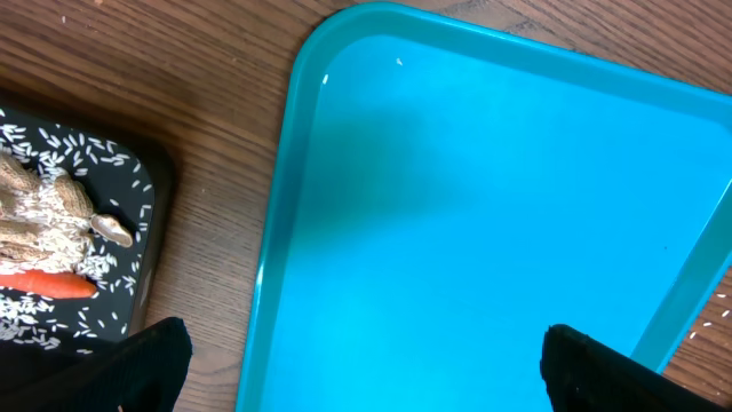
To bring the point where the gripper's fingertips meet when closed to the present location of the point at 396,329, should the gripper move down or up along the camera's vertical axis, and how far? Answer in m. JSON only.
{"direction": "down", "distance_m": 0.054}

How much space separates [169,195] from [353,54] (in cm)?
13.8

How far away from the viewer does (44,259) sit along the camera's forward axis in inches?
8.66

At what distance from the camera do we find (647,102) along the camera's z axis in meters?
0.221

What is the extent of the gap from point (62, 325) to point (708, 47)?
44.3 centimetres

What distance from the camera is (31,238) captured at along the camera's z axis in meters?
0.214

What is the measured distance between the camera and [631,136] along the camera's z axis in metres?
0.229

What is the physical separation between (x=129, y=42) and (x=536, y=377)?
0.355m

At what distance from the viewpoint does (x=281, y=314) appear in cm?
25.8

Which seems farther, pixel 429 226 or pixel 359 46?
pixel 429 226

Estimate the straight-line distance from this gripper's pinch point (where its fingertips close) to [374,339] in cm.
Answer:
18.6

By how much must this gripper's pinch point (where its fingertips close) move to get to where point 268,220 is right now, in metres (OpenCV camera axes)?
(-0.058, -0.026, 0.126)

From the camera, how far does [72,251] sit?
0.225m

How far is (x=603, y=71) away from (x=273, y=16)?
0.183 metres

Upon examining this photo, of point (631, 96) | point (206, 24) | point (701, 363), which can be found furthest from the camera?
point (701, 363)

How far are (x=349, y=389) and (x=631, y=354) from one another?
221 mm

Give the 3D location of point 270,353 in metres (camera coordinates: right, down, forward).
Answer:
(-0.071, 0.106, 0.269)

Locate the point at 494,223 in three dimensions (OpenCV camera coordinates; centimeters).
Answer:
(8.3, 1.1, 24.4)

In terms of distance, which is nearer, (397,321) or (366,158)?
(366,158)

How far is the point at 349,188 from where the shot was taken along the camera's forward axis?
0.231 m

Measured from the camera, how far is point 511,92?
217mm

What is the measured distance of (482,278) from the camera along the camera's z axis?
0.258m

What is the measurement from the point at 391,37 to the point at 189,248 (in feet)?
0.591

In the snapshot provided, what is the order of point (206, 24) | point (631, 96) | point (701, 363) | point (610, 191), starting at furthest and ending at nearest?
point (701, 363), point (610, 191), point (631, 96), point (206, 24)

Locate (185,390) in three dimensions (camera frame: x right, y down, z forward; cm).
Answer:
(-13.8, 13.9, 27.9)

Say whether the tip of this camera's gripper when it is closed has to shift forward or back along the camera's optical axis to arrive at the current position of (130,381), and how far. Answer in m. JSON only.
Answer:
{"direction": "back", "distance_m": 0.023}

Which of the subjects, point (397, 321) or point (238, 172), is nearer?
point (238, 172)
